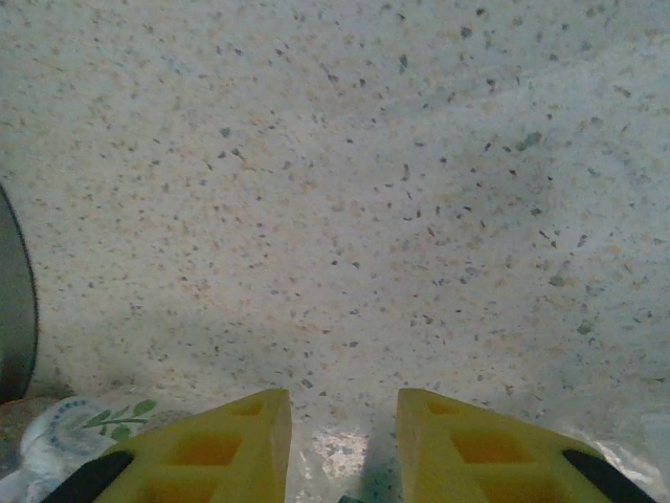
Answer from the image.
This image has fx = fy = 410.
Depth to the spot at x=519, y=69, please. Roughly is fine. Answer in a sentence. The depth of the spot at x=519, y=69 is 12 cm.
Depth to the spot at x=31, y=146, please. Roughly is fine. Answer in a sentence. The depth of the spot at x=31, y=146 is 20 cm.
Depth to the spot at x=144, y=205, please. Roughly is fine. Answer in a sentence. The depth of the spot at x=144, y=205 is 18 cm.
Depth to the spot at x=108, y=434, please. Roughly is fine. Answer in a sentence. The depth of the spot at x=108, y=434 is 16 cm.
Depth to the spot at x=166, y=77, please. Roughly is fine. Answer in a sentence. The depth of the spot at x=166, y=77 is 16 cm.
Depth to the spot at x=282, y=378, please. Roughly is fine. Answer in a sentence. The depth of the spot at x=282, y=378 is 17 cm.
